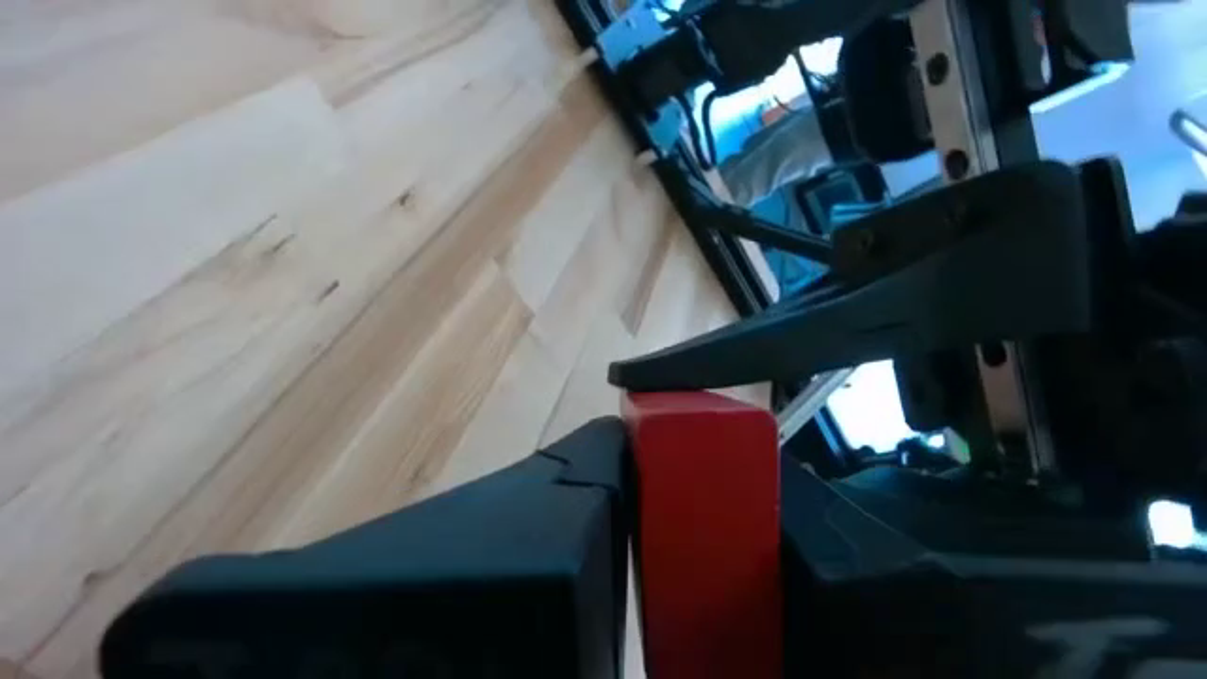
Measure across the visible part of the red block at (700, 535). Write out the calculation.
Actual size ≈ 1.6 cm
Endpoints: (637, 537), (779, 534)
Apparent size = √((779 − 637)² + (537 − 534)²) = 142 px
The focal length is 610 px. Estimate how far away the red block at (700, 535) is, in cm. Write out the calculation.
Distance from the camera = focal length × actual size ÷ apparent size = 610 × 1.6 ÷ 142 = 6.9 cm
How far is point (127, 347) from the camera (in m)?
0.20
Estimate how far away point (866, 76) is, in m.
0.15
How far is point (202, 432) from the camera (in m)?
0.21
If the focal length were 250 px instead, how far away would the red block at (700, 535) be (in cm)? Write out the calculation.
Distance from the camera = focal length × actual size ÷ apparent size = 250 × 1.6 ÷ 142 = 2.8 cm
